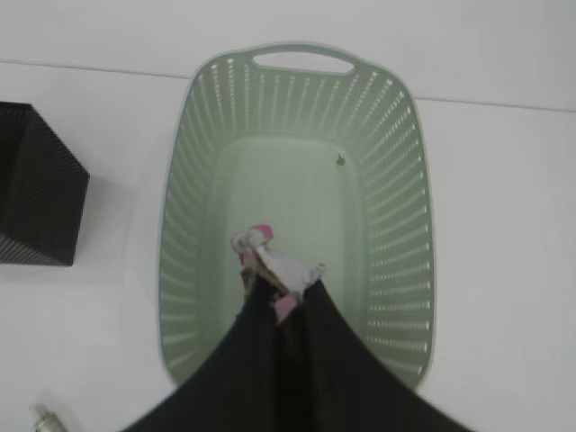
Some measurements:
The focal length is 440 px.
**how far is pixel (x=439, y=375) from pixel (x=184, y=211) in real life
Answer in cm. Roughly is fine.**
22 cm

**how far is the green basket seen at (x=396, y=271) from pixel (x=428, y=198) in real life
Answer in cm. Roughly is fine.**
6 cm

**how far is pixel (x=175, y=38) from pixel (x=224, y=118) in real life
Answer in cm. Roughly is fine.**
11 cm

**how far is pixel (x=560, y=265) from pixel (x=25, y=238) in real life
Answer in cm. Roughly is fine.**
39 cm

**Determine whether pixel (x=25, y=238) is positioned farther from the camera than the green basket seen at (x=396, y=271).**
no

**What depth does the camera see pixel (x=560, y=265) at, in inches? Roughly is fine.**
14 in

